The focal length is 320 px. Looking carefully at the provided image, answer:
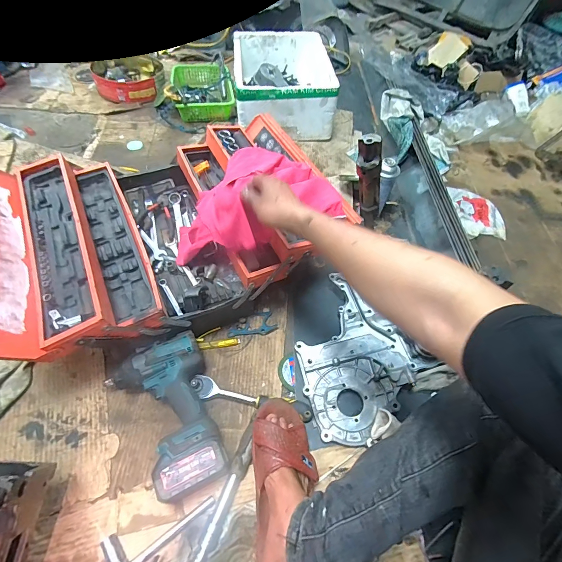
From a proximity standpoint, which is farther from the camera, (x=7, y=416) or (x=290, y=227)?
(x=7, y=416)

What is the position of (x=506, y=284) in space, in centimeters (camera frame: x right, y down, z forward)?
(29.4, 0.4, 42.0)

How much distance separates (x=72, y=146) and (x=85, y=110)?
19.8 cm

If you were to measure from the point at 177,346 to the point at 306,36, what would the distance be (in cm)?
121.8

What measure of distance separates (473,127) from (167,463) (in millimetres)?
1484

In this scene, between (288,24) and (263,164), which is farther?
(288,24)

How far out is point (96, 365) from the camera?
654 mm

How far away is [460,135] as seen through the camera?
1.226 m

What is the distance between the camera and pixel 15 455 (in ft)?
1.808

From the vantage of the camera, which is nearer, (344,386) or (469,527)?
(469,527)

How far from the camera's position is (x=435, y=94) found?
4.172 ft

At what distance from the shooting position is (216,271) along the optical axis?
76.1 centimetres

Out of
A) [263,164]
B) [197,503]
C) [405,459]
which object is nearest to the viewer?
[405,459]

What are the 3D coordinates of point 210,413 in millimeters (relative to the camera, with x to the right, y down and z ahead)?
(-136, 257, 623)

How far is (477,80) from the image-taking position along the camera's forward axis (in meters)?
1.329

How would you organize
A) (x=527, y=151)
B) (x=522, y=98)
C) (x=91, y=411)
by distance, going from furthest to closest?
1. (x=522, y=98)
2. (x=527, y=151)
3. (x=91, y=411)

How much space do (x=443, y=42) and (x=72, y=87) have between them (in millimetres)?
1572

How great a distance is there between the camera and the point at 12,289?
548mm

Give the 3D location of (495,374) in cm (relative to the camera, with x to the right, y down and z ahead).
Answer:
(15.0, 6.6, 22.5)

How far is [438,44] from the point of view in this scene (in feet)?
4.741

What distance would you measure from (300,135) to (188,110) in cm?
41.3

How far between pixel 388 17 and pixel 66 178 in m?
1.930

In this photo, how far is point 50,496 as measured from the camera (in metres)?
0.525
